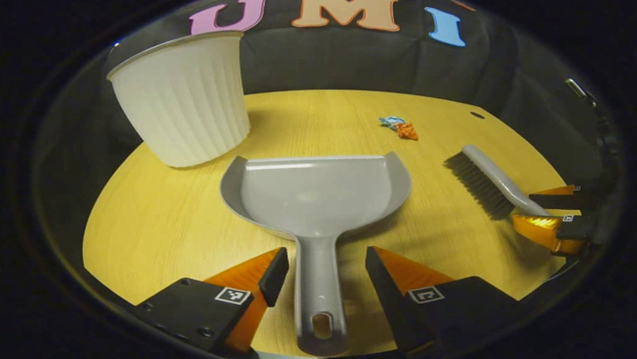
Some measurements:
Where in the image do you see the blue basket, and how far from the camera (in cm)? No blue basket visible.
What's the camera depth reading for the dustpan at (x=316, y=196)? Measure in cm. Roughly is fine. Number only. 23
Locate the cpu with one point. No cpu in this image.
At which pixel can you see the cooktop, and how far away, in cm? Not visible.
